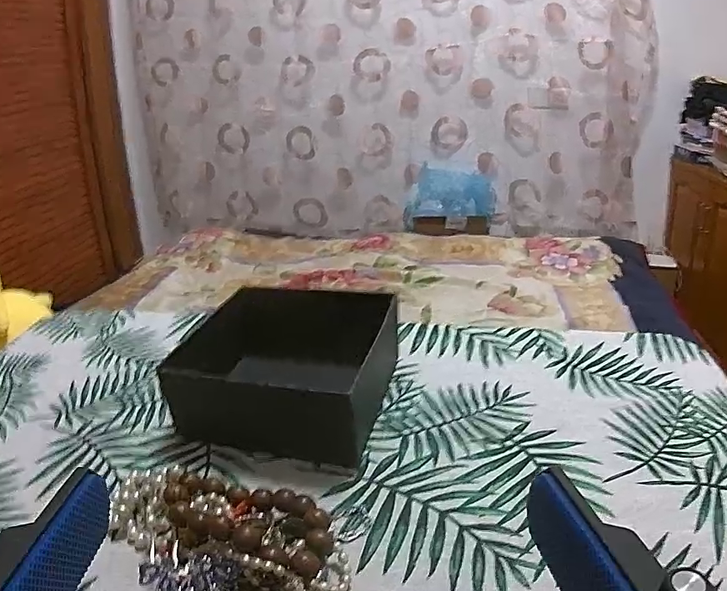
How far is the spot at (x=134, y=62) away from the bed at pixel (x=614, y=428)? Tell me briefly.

Somewhere around 2.51 meters.

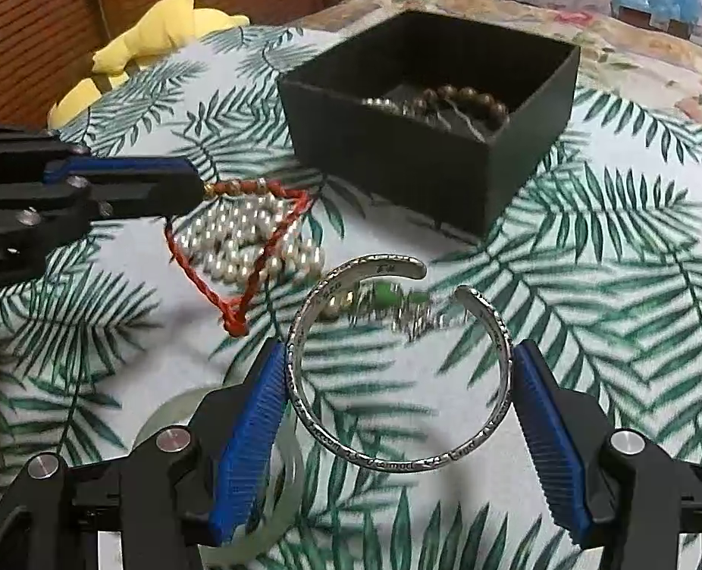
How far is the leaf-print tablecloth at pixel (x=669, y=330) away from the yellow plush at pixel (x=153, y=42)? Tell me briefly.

Somewhere around 0.79 meters.

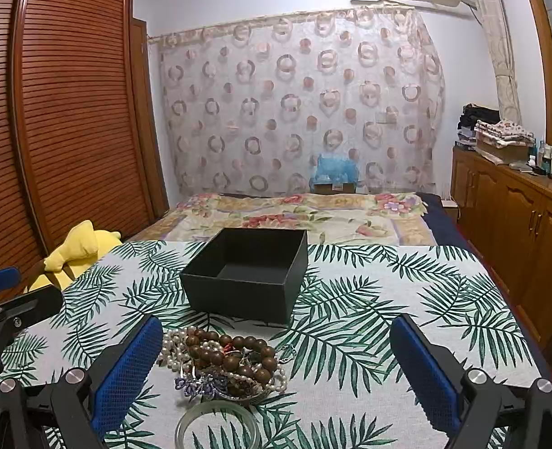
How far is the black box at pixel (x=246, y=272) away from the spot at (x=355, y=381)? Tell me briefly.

Somewhere around 0.23 meters.

